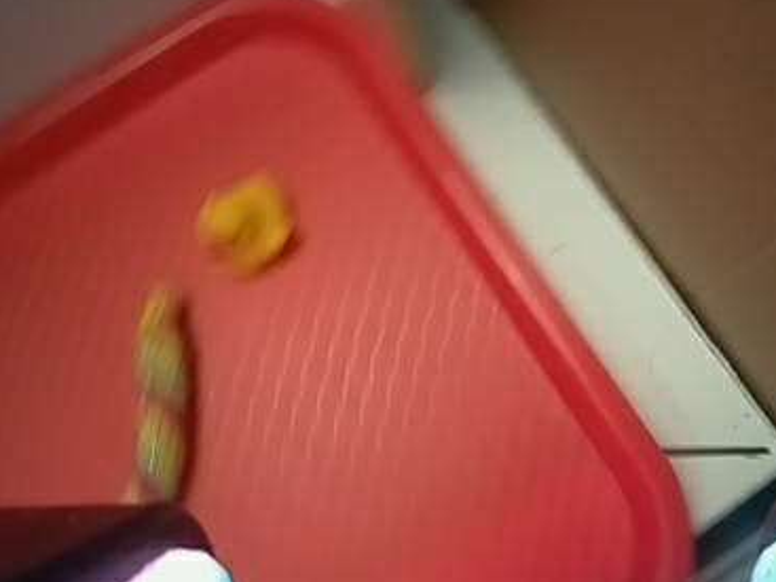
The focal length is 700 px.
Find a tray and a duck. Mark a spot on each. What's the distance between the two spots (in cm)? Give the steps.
Tray: pixel (462, 417), depth ≈ 25.6 cm
Duck: pixel (248, 225), depth ≈ 26.9 cm
Difference in the image plane ≈ 11.0 cm
Depth difference = 26.9 − 25.6 = 1.3 cm
Straight-line distance = √(difference in the image plane² + depth difference²) = √(11.0² + 1.3²) = 11.1 cm
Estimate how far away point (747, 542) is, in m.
0.248
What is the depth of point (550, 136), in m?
0.279
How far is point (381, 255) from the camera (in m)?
0.268
